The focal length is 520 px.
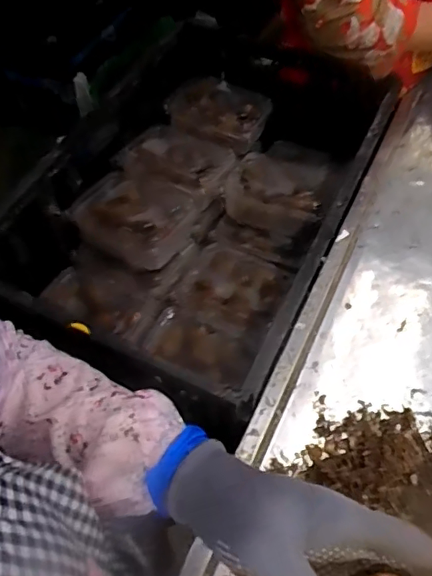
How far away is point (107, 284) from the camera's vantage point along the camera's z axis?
75.5 cm

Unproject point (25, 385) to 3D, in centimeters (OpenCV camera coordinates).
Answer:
(-13.0, 6.6, 35.7)

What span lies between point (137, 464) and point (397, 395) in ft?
1.181

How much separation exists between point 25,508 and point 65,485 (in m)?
0.044

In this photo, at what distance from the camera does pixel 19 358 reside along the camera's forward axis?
369 mm

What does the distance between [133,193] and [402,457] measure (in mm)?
505

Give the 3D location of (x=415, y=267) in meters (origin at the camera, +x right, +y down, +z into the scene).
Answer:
(0.261, -0.028, 0.673)

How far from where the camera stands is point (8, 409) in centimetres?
35.3

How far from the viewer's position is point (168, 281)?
29.67 inches

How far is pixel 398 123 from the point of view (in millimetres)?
803

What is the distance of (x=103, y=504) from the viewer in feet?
1.128

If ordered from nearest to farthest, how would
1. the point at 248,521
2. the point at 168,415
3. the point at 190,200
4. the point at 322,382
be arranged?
the point at 248,521 → the point at 168,415 → the point at 322,382 → the point at 190,200

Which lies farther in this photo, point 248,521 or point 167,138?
point 167,138

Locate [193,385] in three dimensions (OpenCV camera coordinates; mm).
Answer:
(-22, 97, 520)

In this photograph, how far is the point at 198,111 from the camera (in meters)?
0.857

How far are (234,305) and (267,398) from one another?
0.192 m

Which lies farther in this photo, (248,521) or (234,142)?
(234,142)

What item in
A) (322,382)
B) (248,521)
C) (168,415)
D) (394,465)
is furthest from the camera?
(322,382)

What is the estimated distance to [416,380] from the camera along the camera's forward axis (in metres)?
0.595

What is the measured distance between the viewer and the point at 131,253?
0.707 metres

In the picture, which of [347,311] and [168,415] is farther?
[347,311]

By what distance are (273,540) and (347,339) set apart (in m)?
0.383

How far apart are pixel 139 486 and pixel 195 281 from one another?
0.460m
